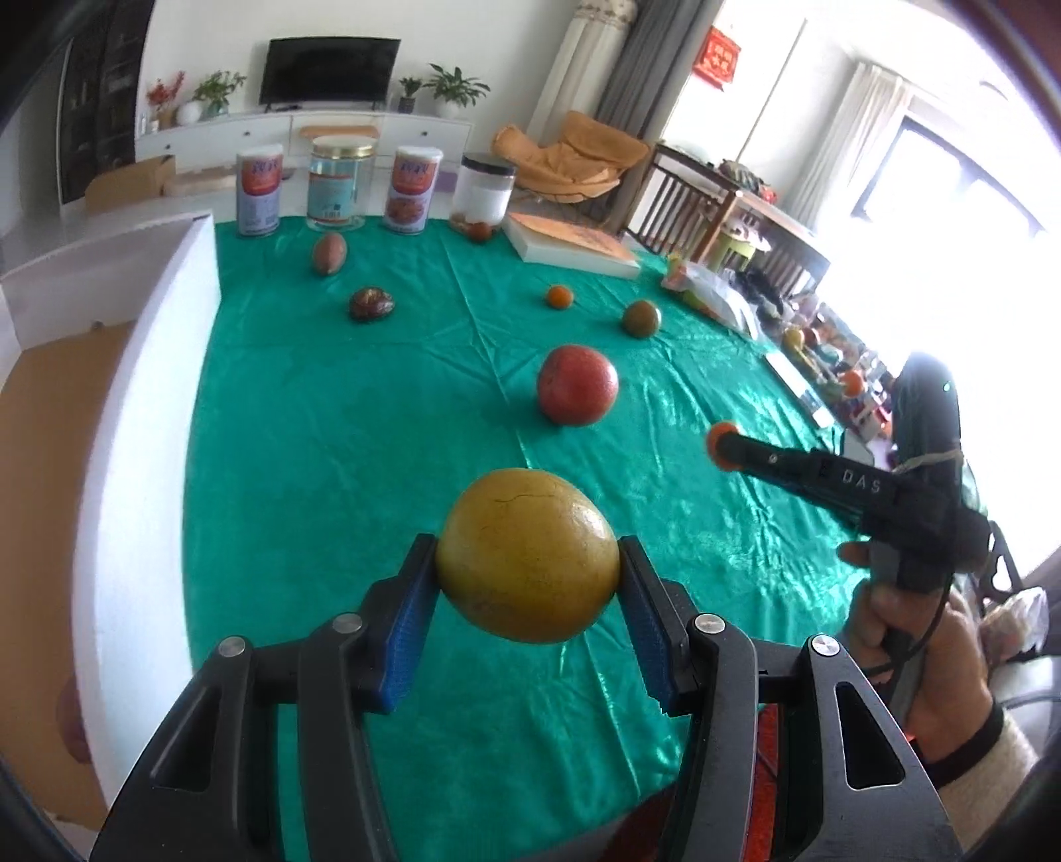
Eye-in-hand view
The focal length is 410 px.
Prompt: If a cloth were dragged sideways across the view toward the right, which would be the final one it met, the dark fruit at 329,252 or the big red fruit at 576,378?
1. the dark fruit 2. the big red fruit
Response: 2

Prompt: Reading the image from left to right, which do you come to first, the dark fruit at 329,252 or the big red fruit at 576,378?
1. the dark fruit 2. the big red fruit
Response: 1

